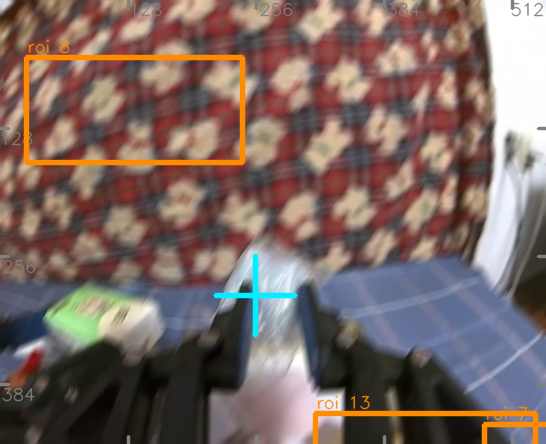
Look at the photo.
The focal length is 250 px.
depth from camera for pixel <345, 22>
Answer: 294 millimetres
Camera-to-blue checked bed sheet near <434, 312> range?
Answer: 311 millimetres
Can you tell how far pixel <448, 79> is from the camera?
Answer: 338 millimetres
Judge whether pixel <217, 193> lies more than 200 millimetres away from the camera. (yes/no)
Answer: yes
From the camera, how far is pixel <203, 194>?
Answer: 365 millimetres
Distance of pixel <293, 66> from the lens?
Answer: 313 millimetres
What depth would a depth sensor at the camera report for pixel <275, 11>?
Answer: 273 millimetres
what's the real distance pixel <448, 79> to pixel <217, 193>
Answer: 491 millimetres
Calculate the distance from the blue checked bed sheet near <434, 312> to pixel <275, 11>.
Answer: 515 millimetres
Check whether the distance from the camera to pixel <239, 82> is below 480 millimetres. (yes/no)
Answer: yes
